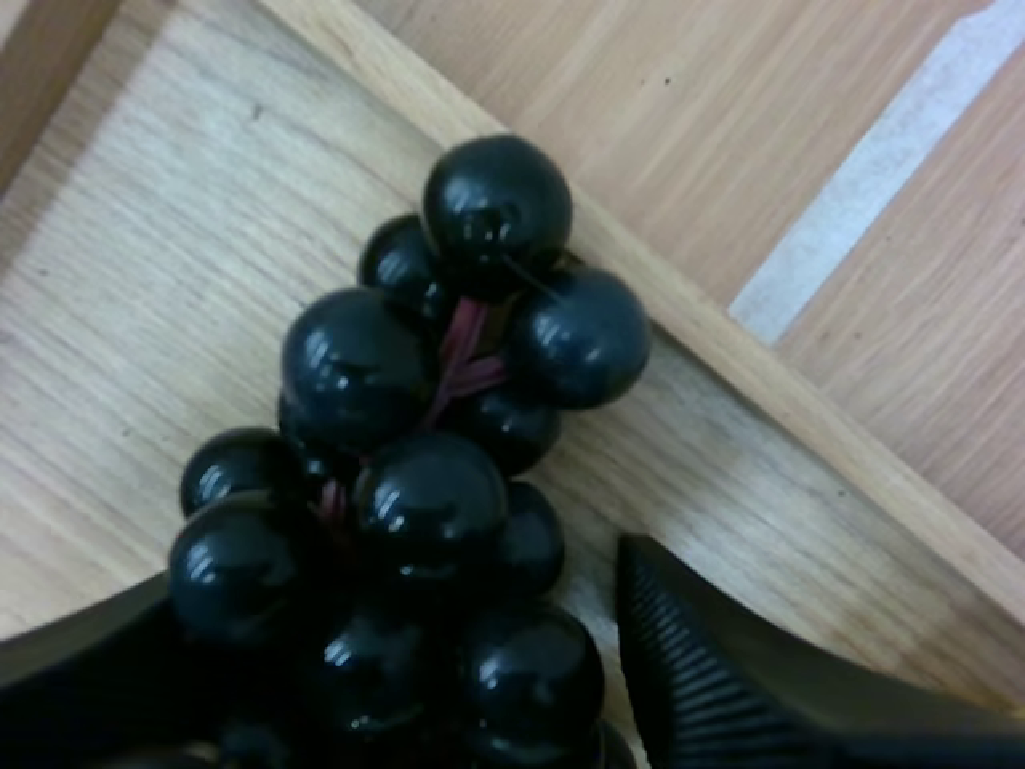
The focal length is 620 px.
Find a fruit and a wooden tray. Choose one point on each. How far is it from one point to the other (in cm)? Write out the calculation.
Fruit: pixel (497, 196), depth ≈ 7.5 cm
Wooden tray: pixel (215, 169), depth ≈ 10.7 cm
Gap across the image ≈ 5.2 cm
Depth gap = 10.7 - 7.5 = 3.2 cm
Distance = sqrt(gap across the image^2 + depth gap^2) = sqrt(5.2^2 + 3.2^2) = 6.1 cm
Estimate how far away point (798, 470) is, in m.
0.116
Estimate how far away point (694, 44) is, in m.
0.111
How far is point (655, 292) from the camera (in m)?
0.097
